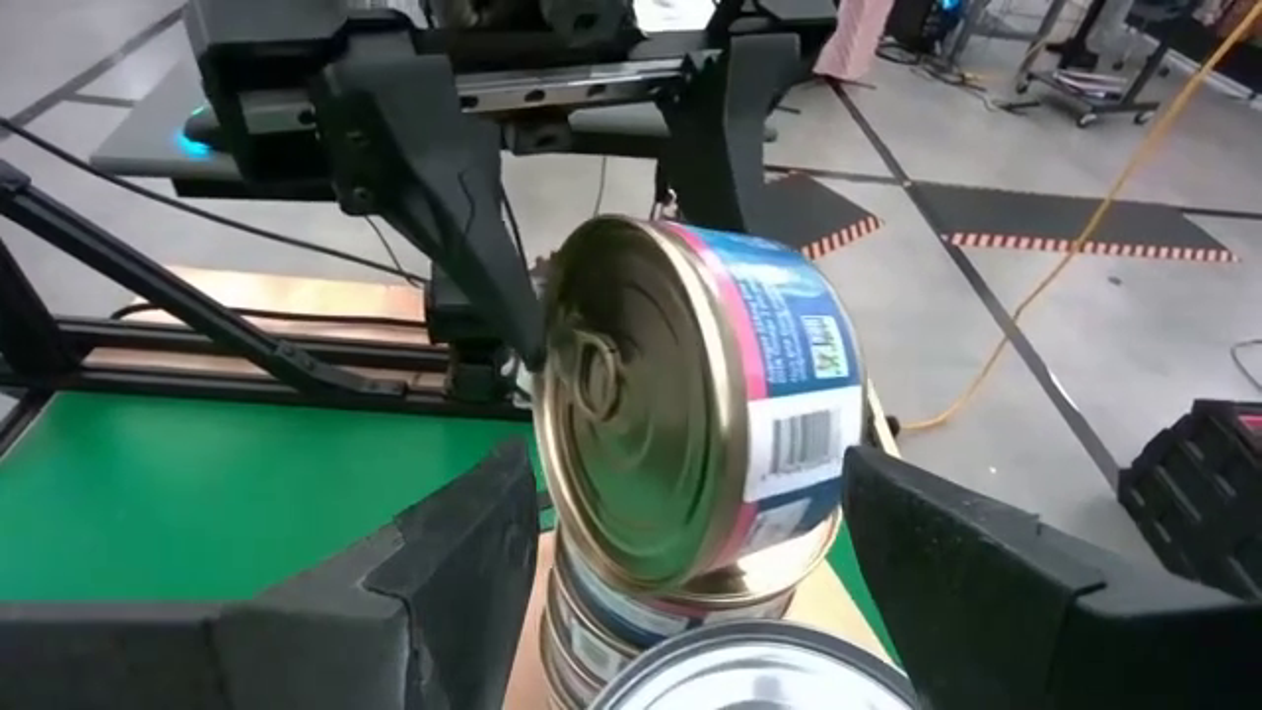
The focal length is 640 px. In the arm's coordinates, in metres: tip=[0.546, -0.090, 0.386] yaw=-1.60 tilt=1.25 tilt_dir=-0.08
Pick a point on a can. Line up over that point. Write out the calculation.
Can: at (699, 381)
Spot straight below the gripper: (674, 542)
Gap right in the image: about 0.001 m
Gap up in the image: about 0.016 m
Image right, in the arm's axes = (cos(yaw), sin(yaw)) = (cos(-1.60), sin(-1.60)) = (-0.029, -1.000)
Image up, in the arm's axes = (-sin(yaw), cos(yaw)) = (1.000, -0.029)
Move = gap right * image right + gap up * image up = 0.001 * (-0.029, -1.000) + 0.016 * (1.000, -0.029) = (0.016, -0.001) m
Goal = tip + move = (0.546, -0.090) + (0.016, -0.001) = (0.562, -0.091) m
Length of the move = sqrt(0.016^2 + (-0.001)^2) = 0.016 m
Already lined up (within 0.02 m)? 0.016 < 0.02, so yes
